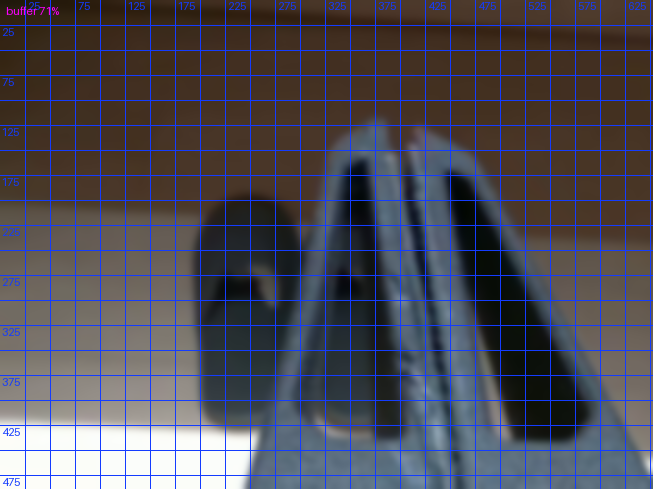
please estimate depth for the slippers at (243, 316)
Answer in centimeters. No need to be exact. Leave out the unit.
89
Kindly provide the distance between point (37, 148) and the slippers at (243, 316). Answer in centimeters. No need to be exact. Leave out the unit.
36
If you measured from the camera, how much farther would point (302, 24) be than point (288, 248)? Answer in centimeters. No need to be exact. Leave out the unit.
32
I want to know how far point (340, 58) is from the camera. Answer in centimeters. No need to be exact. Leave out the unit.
119
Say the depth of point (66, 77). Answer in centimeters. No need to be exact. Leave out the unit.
114
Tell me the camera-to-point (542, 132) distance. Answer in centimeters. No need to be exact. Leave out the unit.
111
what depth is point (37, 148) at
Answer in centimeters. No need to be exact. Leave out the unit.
106
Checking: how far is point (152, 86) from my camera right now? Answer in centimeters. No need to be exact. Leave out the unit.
114
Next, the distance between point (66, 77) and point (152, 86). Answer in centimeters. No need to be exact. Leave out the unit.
11
